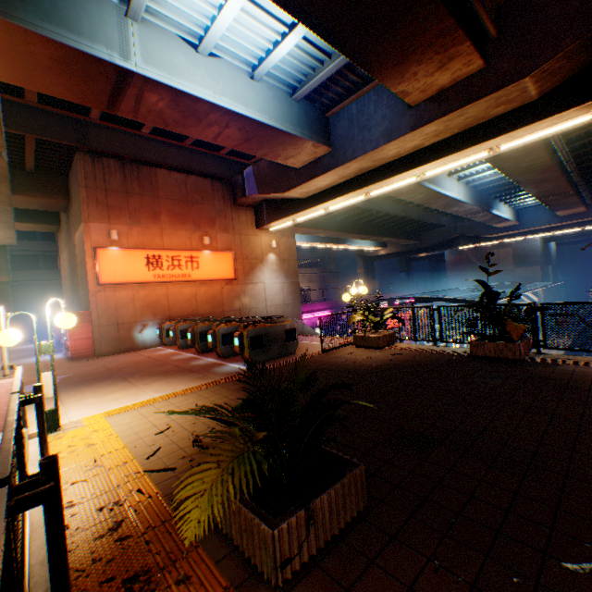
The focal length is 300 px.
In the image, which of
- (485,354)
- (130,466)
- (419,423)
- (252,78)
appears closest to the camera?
(130,466)

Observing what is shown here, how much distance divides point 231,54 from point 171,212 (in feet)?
27.1

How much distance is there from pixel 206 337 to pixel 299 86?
31.7 feet

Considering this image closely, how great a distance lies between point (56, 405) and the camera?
5105 millimetres

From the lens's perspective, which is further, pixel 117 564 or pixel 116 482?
pixel 116 482

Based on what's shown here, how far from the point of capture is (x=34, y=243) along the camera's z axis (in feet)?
98.9

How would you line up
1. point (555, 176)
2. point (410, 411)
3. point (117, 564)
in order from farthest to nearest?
1. point (555, 176)
2. point (410, 411)
3. point (117, 564)

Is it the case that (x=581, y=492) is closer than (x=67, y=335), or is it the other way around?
(x=581, y=492)

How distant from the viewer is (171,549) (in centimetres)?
241

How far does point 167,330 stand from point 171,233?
494cm

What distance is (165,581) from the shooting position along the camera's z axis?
216 cm

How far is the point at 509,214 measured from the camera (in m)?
30.8

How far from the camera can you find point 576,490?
8.86 ft

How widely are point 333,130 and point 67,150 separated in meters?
12.0

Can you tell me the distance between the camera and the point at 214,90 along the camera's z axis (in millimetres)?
8531

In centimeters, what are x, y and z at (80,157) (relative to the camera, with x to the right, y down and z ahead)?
(-924, -592, 1266)

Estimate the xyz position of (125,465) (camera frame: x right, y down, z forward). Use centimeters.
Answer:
(-218, 217, 378)

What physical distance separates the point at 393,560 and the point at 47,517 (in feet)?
7.50

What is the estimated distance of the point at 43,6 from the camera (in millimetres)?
6023

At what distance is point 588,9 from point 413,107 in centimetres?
398

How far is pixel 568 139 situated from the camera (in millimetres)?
16703

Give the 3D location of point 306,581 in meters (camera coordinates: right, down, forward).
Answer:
(0.07, 2.00, 2.07)

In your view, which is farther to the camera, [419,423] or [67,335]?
[67,335]
